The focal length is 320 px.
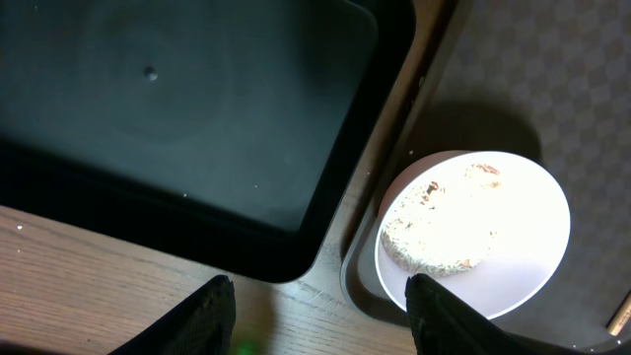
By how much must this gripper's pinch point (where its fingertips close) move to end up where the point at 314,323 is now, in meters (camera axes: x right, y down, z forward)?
(-0.003, 0.091, 0.179)

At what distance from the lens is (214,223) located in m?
0.23

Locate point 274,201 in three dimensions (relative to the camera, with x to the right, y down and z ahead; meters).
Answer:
(-0.031, 0.017, 0.231)

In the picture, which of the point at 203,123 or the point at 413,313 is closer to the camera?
the point at 413,313

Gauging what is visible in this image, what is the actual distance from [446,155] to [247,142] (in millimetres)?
132

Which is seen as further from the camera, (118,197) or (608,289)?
(608,289)

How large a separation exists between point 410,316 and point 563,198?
0.584 feet

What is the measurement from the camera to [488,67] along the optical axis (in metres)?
0.21

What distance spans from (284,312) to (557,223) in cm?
21.1

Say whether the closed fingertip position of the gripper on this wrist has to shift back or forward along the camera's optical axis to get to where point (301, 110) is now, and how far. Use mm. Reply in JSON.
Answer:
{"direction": "forward", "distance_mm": 115}

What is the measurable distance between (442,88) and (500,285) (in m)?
0.14

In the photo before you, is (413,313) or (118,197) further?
(118,197)

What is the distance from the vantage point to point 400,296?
0.22m

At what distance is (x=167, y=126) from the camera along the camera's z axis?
0.21 m

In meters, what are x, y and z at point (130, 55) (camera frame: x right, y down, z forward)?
(-0.115, -0.076, 0.195)

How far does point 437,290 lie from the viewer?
0.251 ft

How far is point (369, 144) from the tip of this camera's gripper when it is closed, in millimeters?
144

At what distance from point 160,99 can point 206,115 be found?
0.100ft

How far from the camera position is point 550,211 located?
0.691 feet

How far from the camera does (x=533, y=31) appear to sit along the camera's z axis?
0.657 feet

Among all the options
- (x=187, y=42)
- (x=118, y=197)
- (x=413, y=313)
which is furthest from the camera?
(x=118, y=197)

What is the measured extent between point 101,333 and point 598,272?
42.1cm

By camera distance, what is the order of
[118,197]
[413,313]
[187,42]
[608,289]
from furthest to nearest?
1. [608,289]
2. [118,197]
3. [187,42]
4. [413,313]

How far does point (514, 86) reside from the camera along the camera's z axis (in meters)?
0.21

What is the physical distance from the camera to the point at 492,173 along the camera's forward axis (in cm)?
22.1

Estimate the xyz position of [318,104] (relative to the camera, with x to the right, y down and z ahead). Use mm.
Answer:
(1, -49, 210)

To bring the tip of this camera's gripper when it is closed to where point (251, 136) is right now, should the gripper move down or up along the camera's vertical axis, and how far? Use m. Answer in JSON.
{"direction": "up", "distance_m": 0.062}
